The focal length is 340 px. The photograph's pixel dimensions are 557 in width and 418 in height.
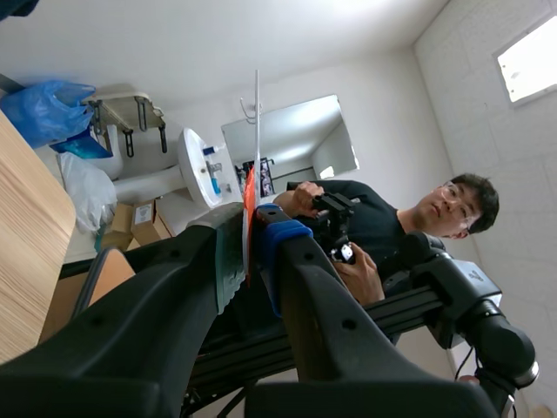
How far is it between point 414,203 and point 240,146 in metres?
1.325

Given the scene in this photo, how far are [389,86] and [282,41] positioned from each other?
905 mm

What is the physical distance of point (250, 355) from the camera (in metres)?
0.701

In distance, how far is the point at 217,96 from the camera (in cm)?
233.8

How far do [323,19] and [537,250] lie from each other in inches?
67.60

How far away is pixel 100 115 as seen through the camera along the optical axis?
1884 millimetres

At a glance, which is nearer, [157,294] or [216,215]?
[157,294]

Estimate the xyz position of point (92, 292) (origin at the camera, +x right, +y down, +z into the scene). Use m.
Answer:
(-0.327, 0.146, 0.576)

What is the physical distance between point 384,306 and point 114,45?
5.157ft

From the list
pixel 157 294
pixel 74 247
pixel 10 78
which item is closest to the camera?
pixel 157 294

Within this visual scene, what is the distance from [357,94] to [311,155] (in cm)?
62.2

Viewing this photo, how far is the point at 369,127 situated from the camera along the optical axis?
239.3cm

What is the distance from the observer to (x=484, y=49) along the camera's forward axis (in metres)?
1.742

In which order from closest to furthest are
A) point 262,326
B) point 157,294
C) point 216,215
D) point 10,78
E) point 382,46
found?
point 157,294 < point 216,215 < point 262,326 < point 10,78 < point 382,46

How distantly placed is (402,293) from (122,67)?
1692mm

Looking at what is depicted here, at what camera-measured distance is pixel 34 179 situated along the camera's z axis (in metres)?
0.500

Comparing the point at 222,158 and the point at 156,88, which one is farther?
the point at 222,158

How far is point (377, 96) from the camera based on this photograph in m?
2.381

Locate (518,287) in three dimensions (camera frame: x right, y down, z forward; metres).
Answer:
(1.486, 0.512, 2.127)

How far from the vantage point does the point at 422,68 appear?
2322 mm

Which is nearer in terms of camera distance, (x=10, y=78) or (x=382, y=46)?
(x=10, y=78)

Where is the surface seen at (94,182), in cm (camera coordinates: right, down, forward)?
(-112.4, -14.6, 200.5)

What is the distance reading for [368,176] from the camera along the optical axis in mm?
2408
